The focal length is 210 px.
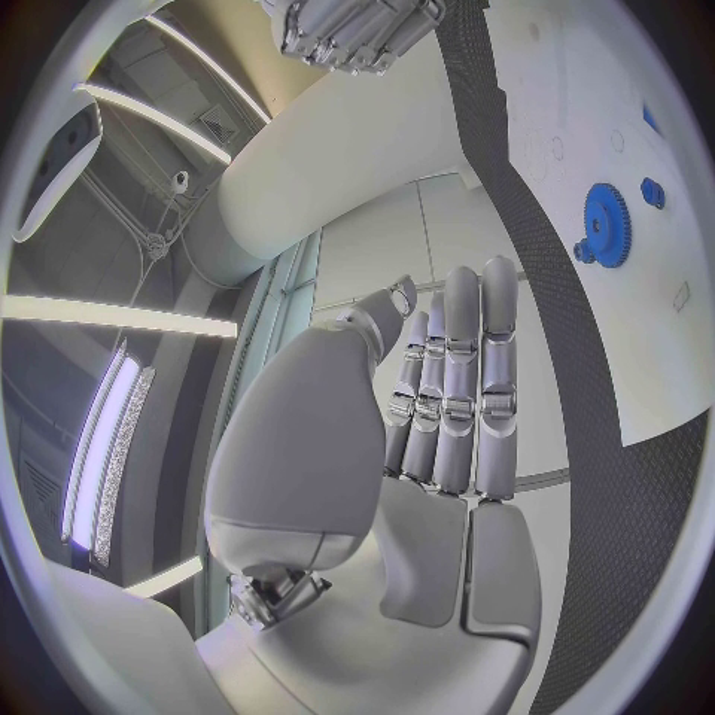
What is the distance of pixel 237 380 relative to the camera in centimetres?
162.6

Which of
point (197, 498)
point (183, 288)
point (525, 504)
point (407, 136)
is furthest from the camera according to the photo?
point (183, 288)

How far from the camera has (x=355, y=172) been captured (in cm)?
109.5

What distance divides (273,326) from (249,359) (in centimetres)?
38.5

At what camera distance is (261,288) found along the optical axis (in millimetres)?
1926

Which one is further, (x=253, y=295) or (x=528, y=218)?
(x=253, y=295)

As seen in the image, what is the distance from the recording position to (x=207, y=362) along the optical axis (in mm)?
1634

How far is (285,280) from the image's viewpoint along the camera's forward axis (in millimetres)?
2098

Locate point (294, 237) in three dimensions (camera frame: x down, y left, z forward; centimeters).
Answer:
(-84.6, 58.2, 155.9)

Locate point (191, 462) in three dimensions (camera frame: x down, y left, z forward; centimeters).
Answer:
(71.1, 147.8, 129.2)

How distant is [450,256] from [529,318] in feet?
1.847

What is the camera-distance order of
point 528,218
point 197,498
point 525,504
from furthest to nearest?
point 197,498 → point 525,504 → point 528,218

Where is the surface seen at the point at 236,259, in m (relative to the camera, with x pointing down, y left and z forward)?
(-0.771, 1.206, 1.626)

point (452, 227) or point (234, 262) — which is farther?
point (234, 262)

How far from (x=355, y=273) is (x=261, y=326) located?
109.6cm

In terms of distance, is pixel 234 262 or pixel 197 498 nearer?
pixel 197 498

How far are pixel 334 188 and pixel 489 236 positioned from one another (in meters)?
1.070

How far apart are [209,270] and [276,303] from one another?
31.32 inches

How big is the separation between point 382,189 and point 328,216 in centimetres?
45.0

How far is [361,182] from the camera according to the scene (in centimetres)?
116.0

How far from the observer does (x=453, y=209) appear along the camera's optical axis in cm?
125.3

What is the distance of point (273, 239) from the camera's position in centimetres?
151.1

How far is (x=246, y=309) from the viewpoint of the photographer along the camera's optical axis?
1.787 m
